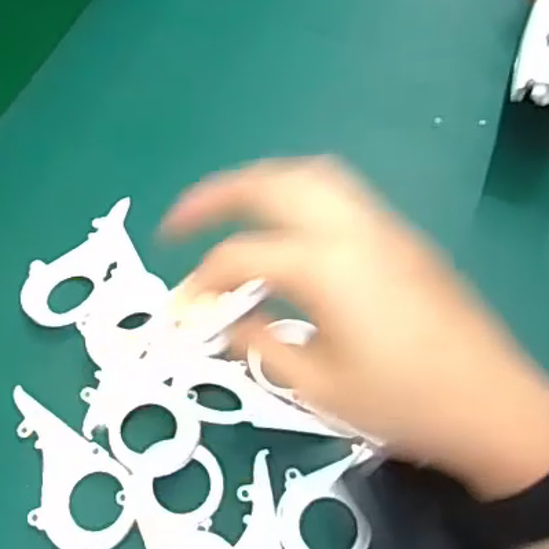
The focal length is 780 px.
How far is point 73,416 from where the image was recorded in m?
0.39

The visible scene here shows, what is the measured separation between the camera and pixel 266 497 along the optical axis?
37.1cm

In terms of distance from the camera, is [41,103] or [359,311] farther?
[41,103]

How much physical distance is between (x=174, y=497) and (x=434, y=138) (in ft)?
0.96

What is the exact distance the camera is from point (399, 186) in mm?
511

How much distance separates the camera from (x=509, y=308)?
46.2 cm

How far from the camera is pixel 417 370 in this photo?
27.4 centimetres

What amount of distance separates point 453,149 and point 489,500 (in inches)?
11.67

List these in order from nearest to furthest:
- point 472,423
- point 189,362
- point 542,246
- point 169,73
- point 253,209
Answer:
point 472,423 → point 253,209 → point 189,362 → point 542,246 → point 169,73

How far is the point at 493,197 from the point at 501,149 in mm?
40

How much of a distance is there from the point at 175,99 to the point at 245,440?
25.5cm

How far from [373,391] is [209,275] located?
2.96 inches

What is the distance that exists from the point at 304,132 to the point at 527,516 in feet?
1.05

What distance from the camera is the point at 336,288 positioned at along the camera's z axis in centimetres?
28.2

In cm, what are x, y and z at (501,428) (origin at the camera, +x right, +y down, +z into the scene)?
(7.8, 5.3, 27.1)

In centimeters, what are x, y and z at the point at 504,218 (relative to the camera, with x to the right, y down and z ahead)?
(14.2, -3.5, 49.3)

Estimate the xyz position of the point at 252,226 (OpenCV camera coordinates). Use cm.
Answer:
(-0.8, -1.8, 29.6)

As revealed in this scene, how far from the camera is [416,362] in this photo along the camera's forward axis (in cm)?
27.4

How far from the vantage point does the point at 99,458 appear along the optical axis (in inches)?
14.61

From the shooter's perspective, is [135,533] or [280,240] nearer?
[280,240]

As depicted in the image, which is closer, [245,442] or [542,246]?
[245,442]

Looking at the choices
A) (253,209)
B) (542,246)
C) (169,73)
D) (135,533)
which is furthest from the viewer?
(169,73)

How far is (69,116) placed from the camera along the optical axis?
1.667 feet
